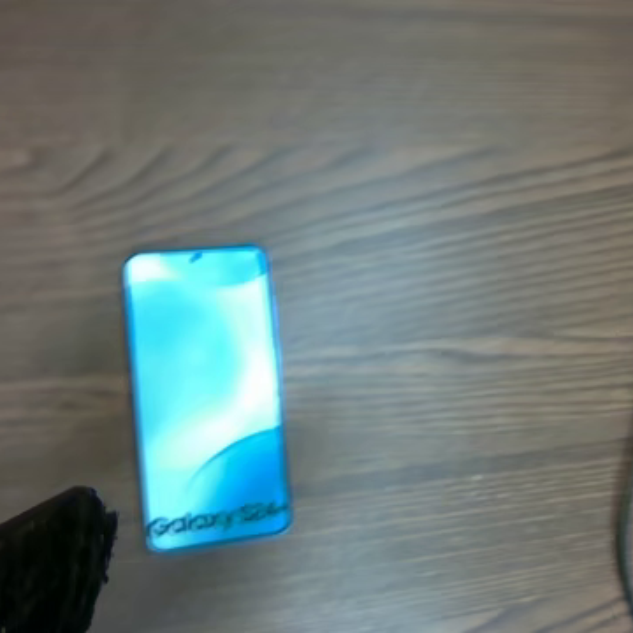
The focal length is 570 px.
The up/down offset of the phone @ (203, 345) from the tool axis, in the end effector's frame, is 7.5 cm down.
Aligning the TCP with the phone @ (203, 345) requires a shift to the left.
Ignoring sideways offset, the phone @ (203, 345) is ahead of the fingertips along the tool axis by 19.5 cm.
